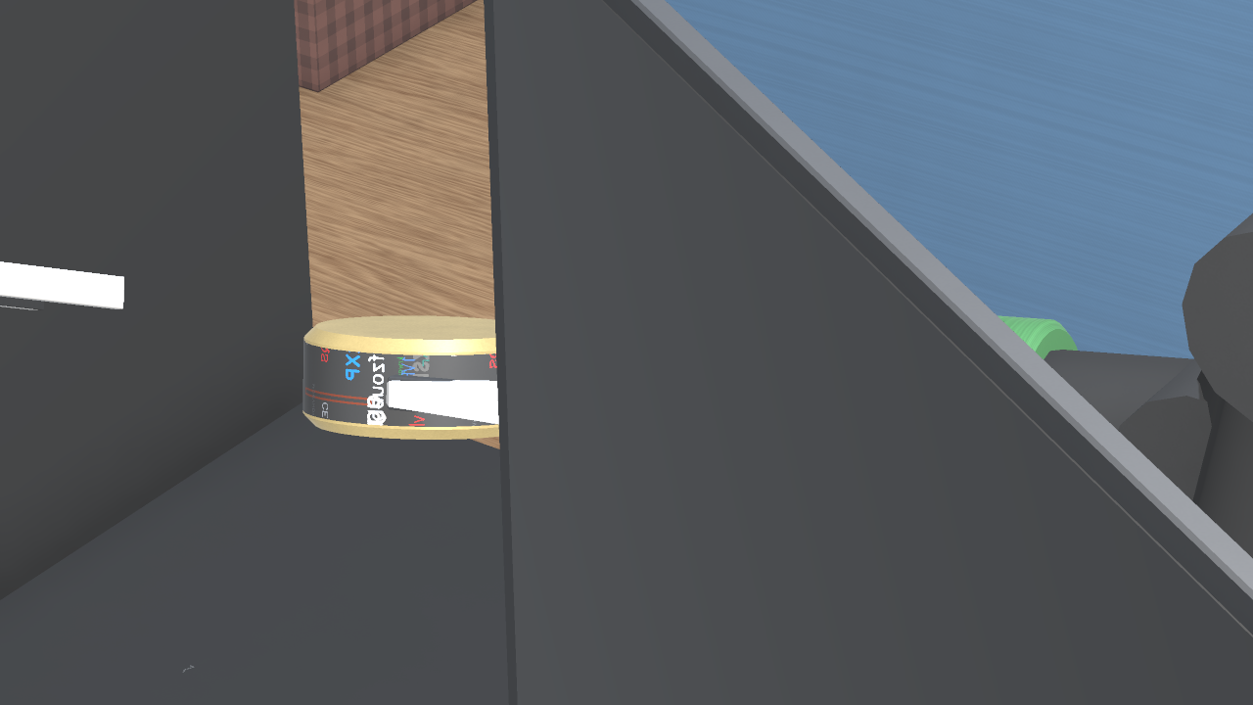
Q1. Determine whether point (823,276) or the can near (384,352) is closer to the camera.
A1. point (823,276)

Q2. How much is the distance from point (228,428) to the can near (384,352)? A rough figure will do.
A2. 0.4 m

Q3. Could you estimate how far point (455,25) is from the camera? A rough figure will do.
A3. 4.2 m

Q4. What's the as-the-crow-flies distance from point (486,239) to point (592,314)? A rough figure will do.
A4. 2.6 m

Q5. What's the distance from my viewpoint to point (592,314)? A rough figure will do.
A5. 1.2 m

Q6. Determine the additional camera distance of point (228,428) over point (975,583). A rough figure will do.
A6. 0.9 m

